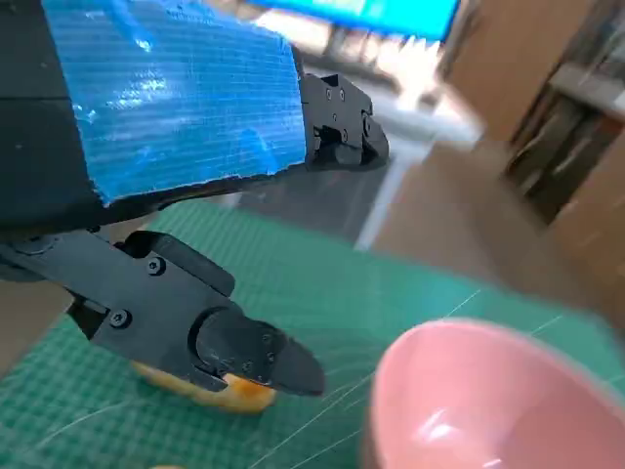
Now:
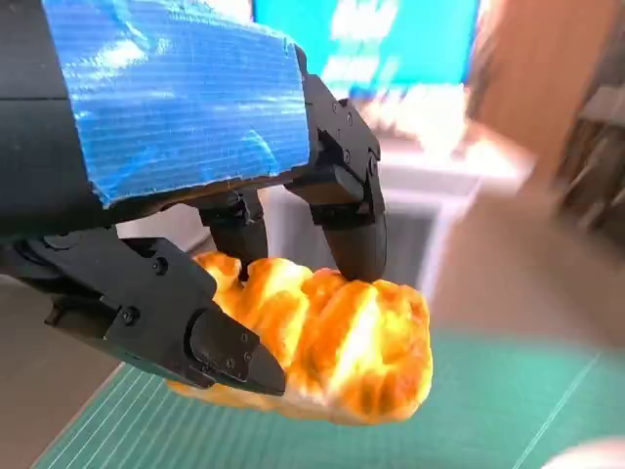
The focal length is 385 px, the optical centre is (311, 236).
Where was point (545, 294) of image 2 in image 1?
[475, 245]
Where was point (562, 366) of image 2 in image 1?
[460, 289]
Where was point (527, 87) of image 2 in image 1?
[507, 45]
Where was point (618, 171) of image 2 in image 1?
[563, 145]
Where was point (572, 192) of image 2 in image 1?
[521, 157]
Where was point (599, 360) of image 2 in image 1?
[487, 288]
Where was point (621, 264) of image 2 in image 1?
[543, 228]
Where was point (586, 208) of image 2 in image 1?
[529, 174]
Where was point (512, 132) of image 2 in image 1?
[482, 88]
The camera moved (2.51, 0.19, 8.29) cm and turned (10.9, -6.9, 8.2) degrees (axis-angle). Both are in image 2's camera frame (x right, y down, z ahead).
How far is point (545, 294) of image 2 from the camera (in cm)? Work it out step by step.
In image 1: (475, 245)
Lens distortion: small
Without the rotation = (475, 245) rotated by (-10.9, 6.9, -8.2) degrees = (542, 293)
Shift in x = 542 − 545 = -3 px, too small to triangulate
Depth ≈ 171.2 cm
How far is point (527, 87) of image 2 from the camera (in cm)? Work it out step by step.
In image 1: (507, 45)
Lens distortion: small
Without the rotation = (507, 45) rotated by (-10.9, 6.9, -8.2) degrees = (526, 92)
Shift in y = 92 − 87 = 5 px, too small to triangulate
Depth ≈ 295.8 cm
